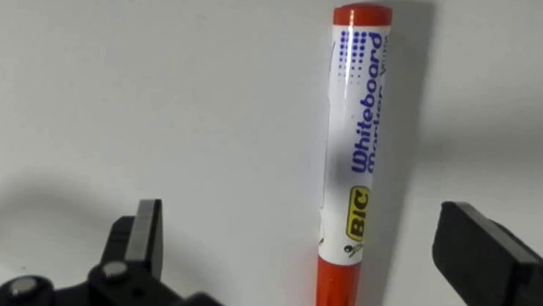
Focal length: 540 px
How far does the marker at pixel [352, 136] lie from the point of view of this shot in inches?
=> 8.0
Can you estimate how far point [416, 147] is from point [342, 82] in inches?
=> 1.8
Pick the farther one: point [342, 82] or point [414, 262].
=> point [414, 262]
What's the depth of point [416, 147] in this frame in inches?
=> 8.8
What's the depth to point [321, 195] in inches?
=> 9.0
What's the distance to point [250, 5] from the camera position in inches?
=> 8.1
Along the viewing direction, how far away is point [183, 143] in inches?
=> 8.7
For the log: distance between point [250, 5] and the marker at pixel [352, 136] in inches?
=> 2.5
